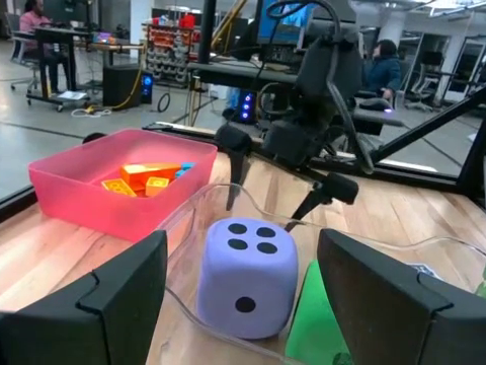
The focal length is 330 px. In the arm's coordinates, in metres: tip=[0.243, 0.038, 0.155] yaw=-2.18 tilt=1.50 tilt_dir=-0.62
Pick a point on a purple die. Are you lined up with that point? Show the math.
Purple die: pixel (246, 274)
Going straight down, the gripper lands: below the picture
Offset right in the picture ≈ 0.024 m
Offset up in the picture ≈ 0.121 m
Picture right, in the arm's axes = (cos(yaw), sin(yaw)) = (cos(-2.18), sin(-2.18)) = (-0.572, -0.820)
Picture up, in the arm's axes = (-sin(yaw), cos(yaw)) = (0.820, -0.572)
Move = offset right * picture right + offset up * picture up = 0.024 * (-0.572, -0.820) + 0.121 * (0.820, -0.572) = (0.085, -0.089) m
Goal = tip + move = (0.243, 0.038) + (0.085, -0.089) = (0.328, -0.051) m
Length of the move = sqrt(0.085^2 + (-0.089)^2) = 0.123 m
Lined up (within 0.02 m)? 0.123 >= 0.02, so no
